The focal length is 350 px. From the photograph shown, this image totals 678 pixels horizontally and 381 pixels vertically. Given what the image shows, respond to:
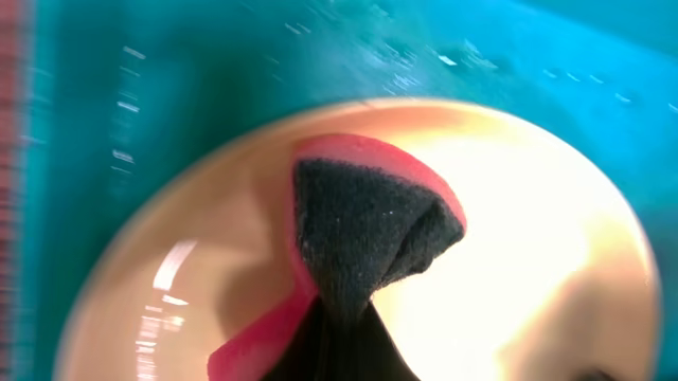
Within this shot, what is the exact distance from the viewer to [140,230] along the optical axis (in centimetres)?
10.4

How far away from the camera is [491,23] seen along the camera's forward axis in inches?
4.17

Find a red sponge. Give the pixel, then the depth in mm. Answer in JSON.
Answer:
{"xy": [366, 228], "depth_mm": 93}

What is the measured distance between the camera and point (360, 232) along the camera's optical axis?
9.3cm

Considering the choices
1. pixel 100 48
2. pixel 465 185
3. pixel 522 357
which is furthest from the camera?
pixel 522 357

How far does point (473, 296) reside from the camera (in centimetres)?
12.6

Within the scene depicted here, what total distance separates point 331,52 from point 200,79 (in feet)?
0.125

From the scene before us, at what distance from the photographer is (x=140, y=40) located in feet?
0.302

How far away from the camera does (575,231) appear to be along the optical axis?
12.5 cm

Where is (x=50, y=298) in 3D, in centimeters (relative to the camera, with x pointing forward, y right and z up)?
(10.6, -9.1, -3.4)

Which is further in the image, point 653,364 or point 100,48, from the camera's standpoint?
point 653,364

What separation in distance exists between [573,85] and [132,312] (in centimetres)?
16.3

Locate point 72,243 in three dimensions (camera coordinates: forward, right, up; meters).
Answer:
(0.103, -0.081, -0.016)

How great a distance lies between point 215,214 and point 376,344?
2.53 inches

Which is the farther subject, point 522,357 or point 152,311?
point 522,357

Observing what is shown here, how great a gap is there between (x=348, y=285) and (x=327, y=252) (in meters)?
0.010

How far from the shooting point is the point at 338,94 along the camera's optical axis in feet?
0.342

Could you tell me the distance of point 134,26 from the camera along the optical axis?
3.57 inches
